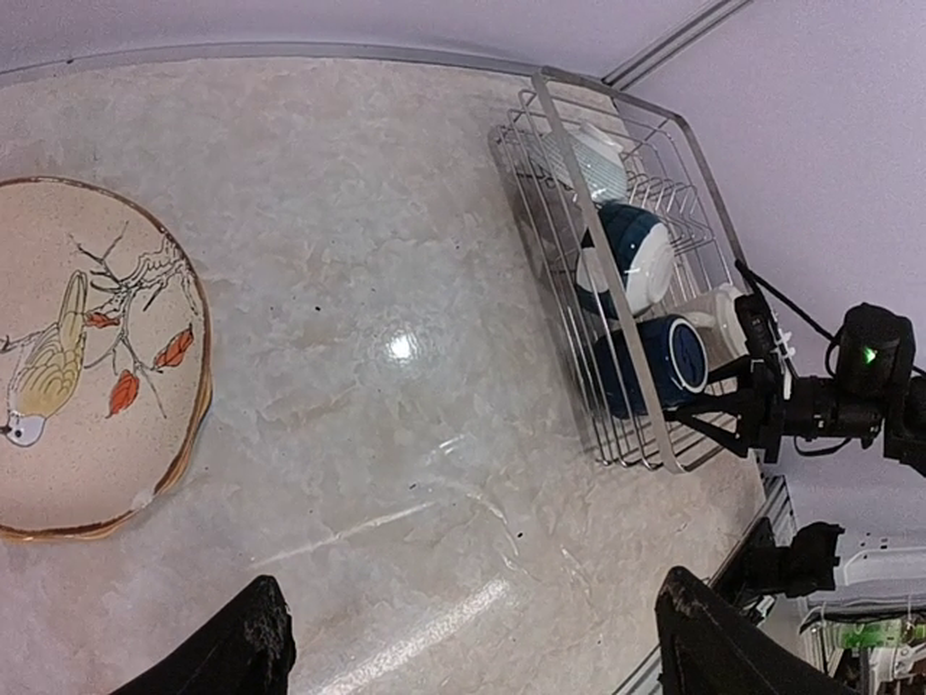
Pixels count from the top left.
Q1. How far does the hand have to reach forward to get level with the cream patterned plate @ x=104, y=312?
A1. 164 millimetres more.

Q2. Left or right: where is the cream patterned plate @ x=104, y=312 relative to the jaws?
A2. From what I can see, left.

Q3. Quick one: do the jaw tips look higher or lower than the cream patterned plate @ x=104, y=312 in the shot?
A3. In the shot, the jaw tips appear lower than the cream patterned plate @ x=104, y=312.

